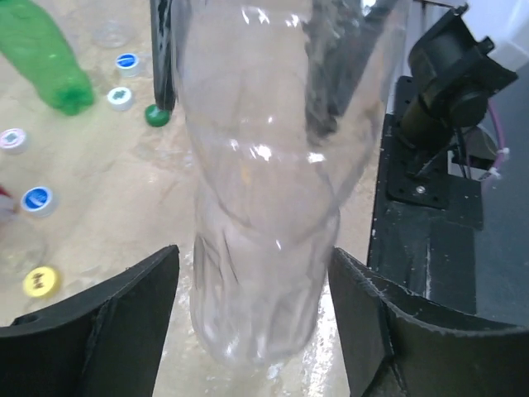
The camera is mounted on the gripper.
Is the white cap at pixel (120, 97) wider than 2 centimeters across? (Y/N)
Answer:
Y
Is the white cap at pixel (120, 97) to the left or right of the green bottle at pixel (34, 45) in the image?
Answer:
right
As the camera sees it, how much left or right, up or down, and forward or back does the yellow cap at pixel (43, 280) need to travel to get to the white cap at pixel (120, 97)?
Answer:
right: 2.5 centimeters, up: 21.1 centimeters and forward: 10.6 centimeters
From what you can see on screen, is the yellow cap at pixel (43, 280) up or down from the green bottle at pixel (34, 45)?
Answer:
down
